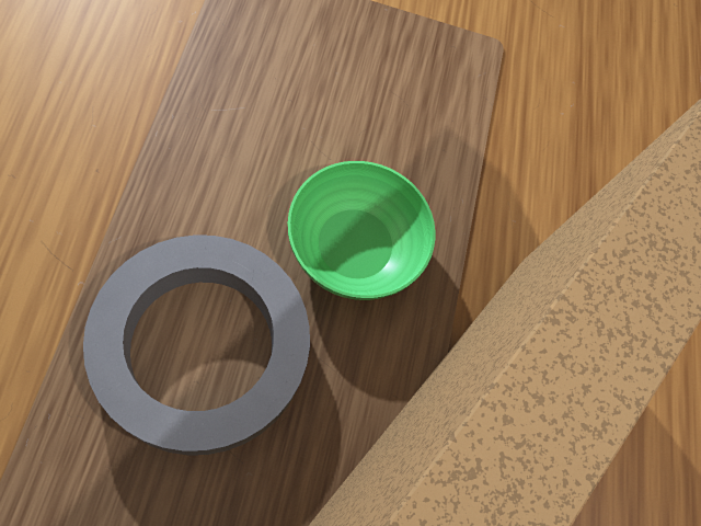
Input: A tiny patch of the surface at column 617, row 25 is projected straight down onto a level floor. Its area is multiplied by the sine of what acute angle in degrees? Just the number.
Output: 90
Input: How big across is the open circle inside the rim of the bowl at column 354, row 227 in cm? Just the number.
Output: 8
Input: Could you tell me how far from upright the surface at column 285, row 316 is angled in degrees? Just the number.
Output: 90
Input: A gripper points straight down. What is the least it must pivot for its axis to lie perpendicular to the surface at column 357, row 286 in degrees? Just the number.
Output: 38
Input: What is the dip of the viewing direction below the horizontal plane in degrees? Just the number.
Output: 67
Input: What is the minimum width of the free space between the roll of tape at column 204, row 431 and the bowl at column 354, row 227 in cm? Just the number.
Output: 1
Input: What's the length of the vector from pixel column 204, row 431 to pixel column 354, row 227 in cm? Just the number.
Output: 15
